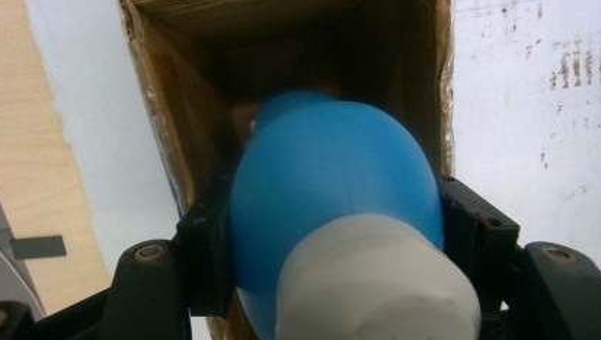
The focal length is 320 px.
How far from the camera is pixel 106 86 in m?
0.257

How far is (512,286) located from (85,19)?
310 millimetres

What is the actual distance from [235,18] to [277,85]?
12.1 cm

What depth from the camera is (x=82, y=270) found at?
0.304 metres

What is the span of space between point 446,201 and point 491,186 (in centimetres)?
25.4

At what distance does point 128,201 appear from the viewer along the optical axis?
0.939 ft

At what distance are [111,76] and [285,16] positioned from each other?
173 millimetres

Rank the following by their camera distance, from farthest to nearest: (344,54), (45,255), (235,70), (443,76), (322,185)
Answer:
(45,255) → (235,70) → (344,54) → (443,76) → (322,185)

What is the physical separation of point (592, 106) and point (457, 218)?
0.315m

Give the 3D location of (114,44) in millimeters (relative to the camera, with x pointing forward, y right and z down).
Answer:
(249, -147, -100)

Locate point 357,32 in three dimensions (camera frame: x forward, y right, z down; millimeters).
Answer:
(187, 34, -82)

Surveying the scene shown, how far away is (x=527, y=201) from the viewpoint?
0.996ft

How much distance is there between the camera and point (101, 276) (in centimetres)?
30.6

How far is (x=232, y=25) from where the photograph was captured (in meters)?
0.154

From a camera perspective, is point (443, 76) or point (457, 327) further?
point (443, 76)

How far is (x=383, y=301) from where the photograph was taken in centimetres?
4.8

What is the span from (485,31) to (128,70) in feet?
0.972

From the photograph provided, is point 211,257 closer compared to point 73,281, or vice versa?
point 211,257

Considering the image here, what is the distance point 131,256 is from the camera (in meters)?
0.066

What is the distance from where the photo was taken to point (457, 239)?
0.266 ft

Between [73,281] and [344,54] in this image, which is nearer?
[344,54]

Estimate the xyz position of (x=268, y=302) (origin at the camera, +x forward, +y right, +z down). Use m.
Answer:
(0.073, -0.007, 0.031)

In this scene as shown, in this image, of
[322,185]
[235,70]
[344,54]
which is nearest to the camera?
[322,185]
